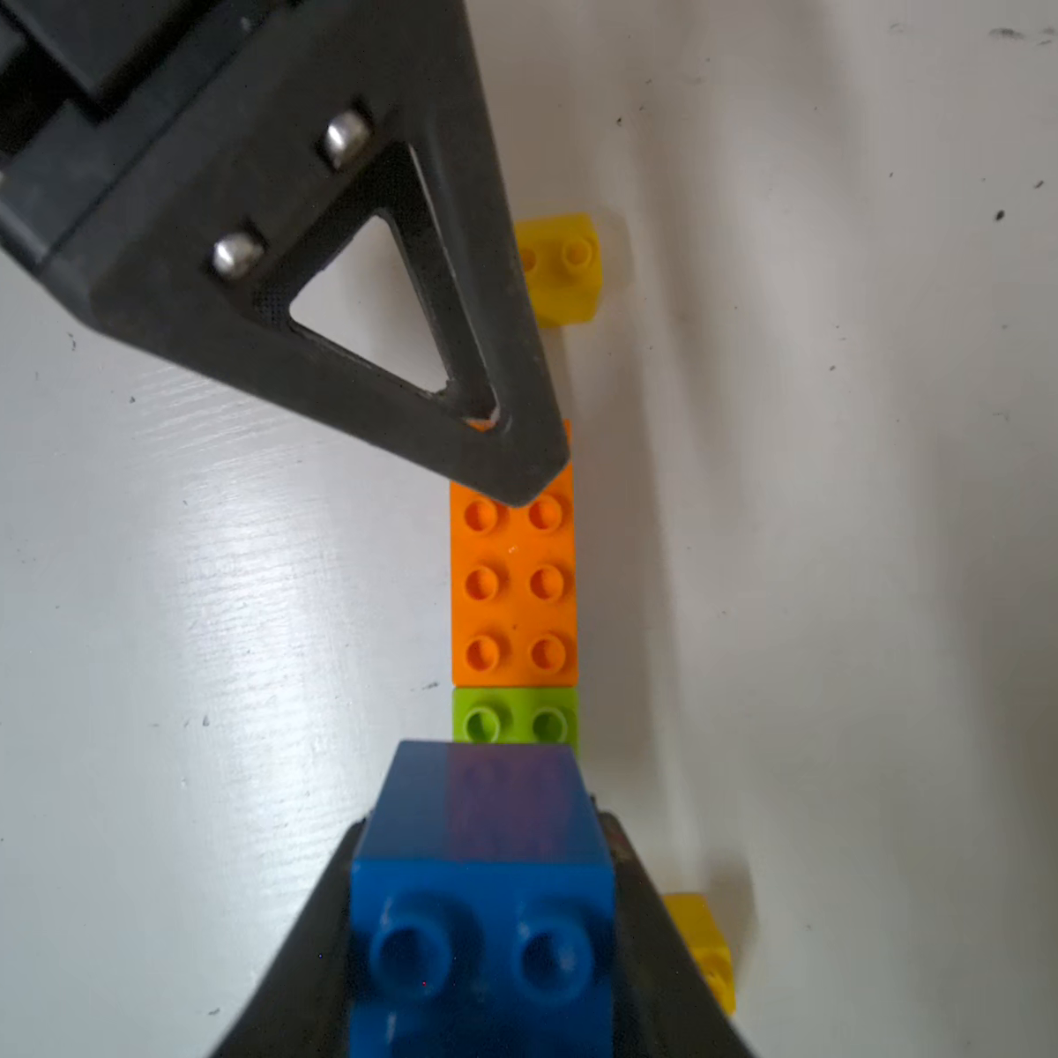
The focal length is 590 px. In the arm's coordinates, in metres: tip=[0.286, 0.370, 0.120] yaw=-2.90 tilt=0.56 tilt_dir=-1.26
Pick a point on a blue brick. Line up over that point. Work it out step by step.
Blue brick: at (482, 872)
Where the gripper would land: (464, 860)
Offset right in the picture ~ 0.003 m
Offset up in the picture ~ 0.008 m (measured parallel to the ground, though from here the point appears below the landing spot)
Picture right, in the arm's axes = (cos(yaw), sin(yaw)) = (cos(-2.90), sin(-2.90)) = (-0.971, -0.239)
Picture up, in the arm's axes = (-sin(yaw), cos(yaw)) = (0.239, -0.971)
Move = offset right * picture right + offset up * picture up = 0.003 * (-0.971, -0.239) + 0.008 * (0.239, -0.971) = (-0.001, -0.008) m
New position = tip + move = (0.286, 0.370) + (-0.001, -0.008) = (0.285, 0.362) m
Distance to move = sqrt((-0.001)**2 + (-0.008)**2) = 0.008 m
Lined up before moving (within 0.02 m)? 0.008 < 0.02, so yes
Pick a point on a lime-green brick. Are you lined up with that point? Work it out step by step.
Lime-green brick: at (499, 714)
Where the gripper would land: (464, 860)
Offset right in the picture ~ 0.006 m
Offset up in the picture ~ 0.012 m
Picture right, in the arm's axes = (cos(yaw), sin(yaw)) = (cos(-2.90), sin(-2.90)) = (-0.971, -0.239)
Picture up, in the arm's axes = (-sin(yaw), cos(yaw)) = (0.239, -0.971)
Move = offset right * picture right + offset up * picture up = 0.006 * (-0.971, -0.239) + 0.012 * (0.239, -0.971) = (-0.003, -0.013) m
New position = tip + move = (0.286, 0.370) + (-0.003, -0.013) = (0.283, 0.357) m
Distance to move = sqrt((-0.003)**2 + (-0.013)**2) = 0.013 m
Lined up (within 0.02 m)? 0.013 < 0.02, so yes
